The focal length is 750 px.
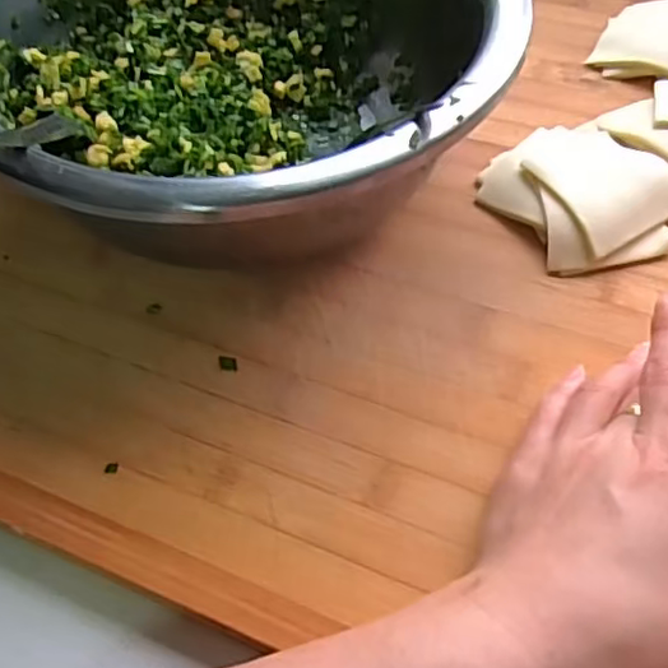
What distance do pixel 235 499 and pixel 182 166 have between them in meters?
0.146

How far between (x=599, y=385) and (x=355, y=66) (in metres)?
0.246

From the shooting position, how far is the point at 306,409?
0.316m

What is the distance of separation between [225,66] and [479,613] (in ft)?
1.012

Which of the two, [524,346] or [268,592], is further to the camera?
[524,346]

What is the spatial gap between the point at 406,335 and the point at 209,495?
11.0cm

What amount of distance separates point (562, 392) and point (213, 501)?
0.479 feet

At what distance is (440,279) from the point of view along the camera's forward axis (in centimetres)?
35.5

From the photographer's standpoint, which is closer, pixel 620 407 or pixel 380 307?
pixel 620 407

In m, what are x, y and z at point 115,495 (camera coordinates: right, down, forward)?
(-0.088, 0.065, 0.298)

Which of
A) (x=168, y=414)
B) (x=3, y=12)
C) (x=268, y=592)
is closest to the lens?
(x=268, y=592)

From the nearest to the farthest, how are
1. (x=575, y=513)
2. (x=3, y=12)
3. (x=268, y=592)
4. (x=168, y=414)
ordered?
(x=575, y=513)
(x=268, y=592)
(x=168, y=414)
(x=3, y=12)

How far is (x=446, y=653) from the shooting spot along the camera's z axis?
0.725 feet

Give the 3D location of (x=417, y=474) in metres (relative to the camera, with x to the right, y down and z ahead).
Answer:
(0.033, 0.055, 0.298)

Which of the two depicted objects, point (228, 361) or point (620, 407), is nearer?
point (620, 407)

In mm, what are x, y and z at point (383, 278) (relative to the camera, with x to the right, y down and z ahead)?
(23, -27, 356)

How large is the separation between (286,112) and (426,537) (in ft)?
0.791

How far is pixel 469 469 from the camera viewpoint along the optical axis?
0.974 ft

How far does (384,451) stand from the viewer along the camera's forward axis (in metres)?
0.304

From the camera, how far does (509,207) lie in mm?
370

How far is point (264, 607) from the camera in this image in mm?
275

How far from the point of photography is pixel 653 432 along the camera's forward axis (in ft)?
0.840

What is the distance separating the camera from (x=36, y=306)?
1.160 feet
